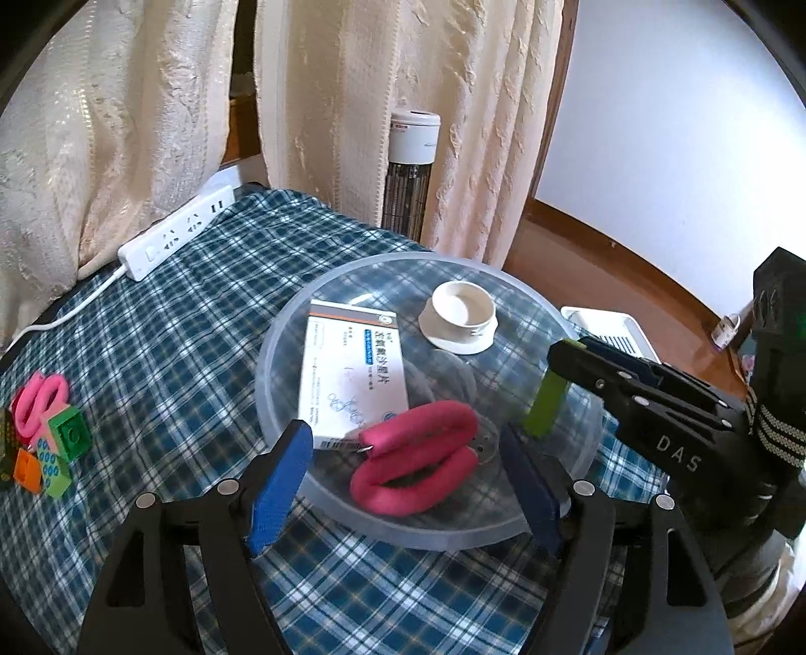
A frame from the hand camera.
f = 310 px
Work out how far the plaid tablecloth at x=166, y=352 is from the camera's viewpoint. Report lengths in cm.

20.5 centimeters

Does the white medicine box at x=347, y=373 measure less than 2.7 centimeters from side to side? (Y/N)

N

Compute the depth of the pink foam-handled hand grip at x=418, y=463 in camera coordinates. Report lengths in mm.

156 millimeters

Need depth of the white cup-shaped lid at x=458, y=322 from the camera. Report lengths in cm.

23.8 centimeters

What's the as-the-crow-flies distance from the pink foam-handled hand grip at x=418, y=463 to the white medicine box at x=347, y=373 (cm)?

6.6 centimeters

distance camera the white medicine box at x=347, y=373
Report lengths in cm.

18.0 centimeters

